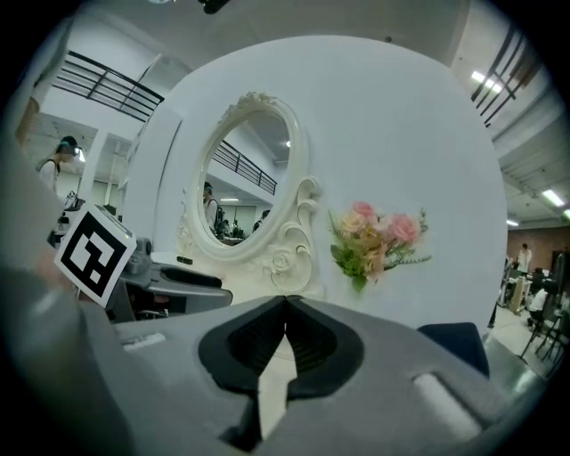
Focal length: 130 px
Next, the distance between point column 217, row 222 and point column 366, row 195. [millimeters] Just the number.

537

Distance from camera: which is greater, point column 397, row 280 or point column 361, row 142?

point column 361, row 142

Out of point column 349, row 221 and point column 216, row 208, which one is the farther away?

point column 216, row 208

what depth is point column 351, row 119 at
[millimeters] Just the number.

334

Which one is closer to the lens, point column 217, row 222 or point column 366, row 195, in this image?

point column 366, row 195

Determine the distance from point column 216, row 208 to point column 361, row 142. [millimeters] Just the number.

579

